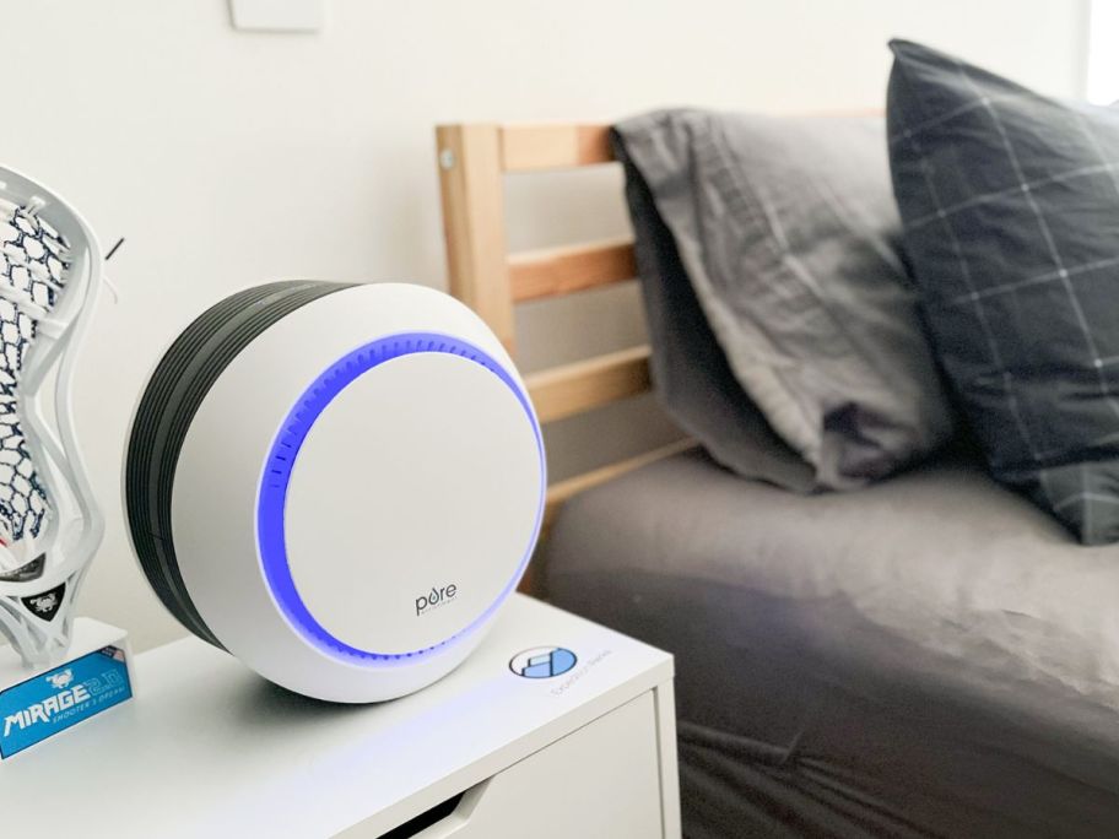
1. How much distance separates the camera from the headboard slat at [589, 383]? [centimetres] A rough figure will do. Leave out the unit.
157
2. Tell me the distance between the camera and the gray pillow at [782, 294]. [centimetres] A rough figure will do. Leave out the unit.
147
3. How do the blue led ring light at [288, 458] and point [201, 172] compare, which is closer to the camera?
blue led ring light at [288, 458]
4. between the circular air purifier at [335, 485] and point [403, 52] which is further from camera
point [403, 52]
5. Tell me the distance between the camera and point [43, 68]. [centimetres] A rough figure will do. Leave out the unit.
127
